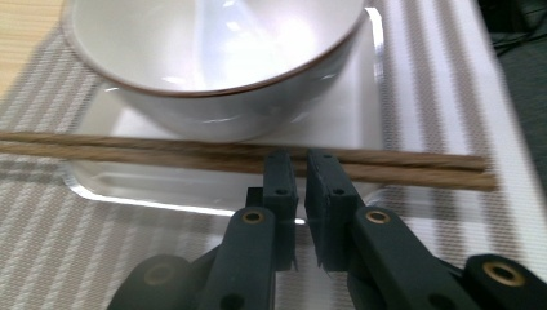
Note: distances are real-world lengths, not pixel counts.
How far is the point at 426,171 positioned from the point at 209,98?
0.309 feet

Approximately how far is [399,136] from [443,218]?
46 millimetres

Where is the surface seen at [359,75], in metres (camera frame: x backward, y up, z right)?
(-0.165, 0.046, 0.051)

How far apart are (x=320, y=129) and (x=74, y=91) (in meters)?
0.155

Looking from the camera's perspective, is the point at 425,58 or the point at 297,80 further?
the point at 425,58

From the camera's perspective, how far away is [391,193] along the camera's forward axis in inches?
5.28

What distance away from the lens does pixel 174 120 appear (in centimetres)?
9.5

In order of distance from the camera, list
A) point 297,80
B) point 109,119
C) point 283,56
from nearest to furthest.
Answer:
point 297,80, point 283,56, point 109,119

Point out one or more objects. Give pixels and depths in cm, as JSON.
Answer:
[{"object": "chopsticks", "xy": [194, 155], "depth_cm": 13.1}, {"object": "shiny tray", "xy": [374, 97], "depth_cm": 15.8}, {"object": "striped placemat", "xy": [63, 246], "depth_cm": 13.0}, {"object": "bowl", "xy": [213, 58], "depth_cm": 13.7}]

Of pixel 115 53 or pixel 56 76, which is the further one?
pixel 56 76

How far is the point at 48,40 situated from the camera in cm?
19.9

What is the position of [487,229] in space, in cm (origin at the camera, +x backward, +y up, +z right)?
(-12.5, -3.3, 9.6)

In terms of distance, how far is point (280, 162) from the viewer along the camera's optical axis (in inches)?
3.69

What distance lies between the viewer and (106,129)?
159 mm

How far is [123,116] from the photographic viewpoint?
16.1cm

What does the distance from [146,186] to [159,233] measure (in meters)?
0.025

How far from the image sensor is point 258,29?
139 millimetres

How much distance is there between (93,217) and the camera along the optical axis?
0.135 m
